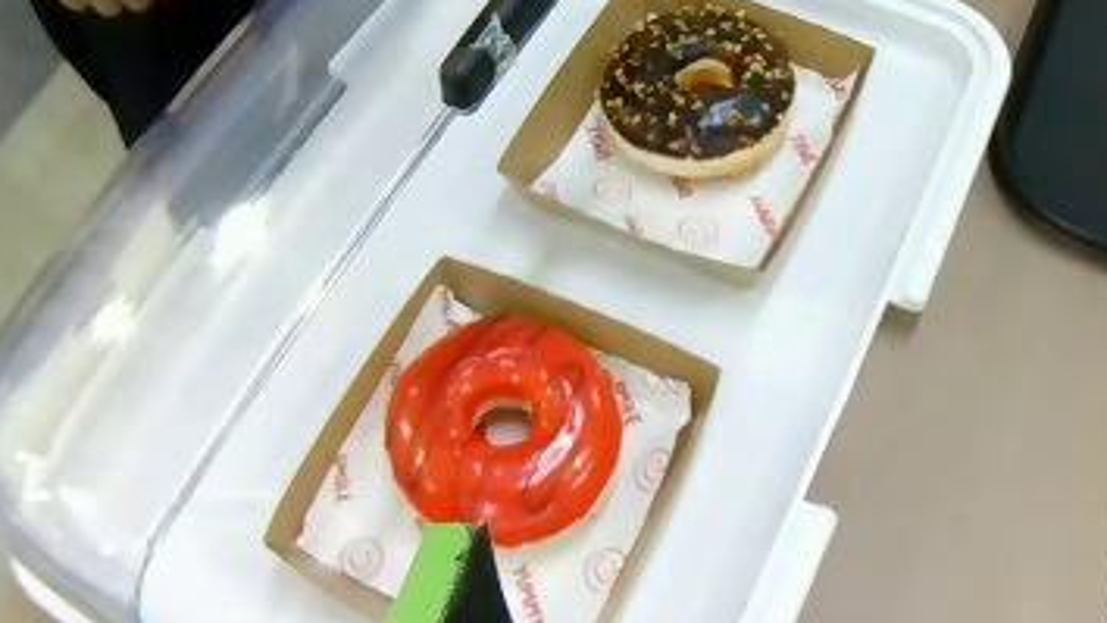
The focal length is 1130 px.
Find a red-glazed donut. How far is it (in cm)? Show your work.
Pixel: (539, 486)
Edge pixels: (396, 388), (613, 468)
Apparent size = sqrt((613 - 396)^2 + (468 - 388)^2) = 231 px
Actual size: about 9.2 cm
Depth = focal length * actual size / apparent size = 1130 * 9.2 / 231 = 45.0 cm
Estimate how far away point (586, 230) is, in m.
0.517
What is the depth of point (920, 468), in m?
0.465
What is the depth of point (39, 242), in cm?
151.9
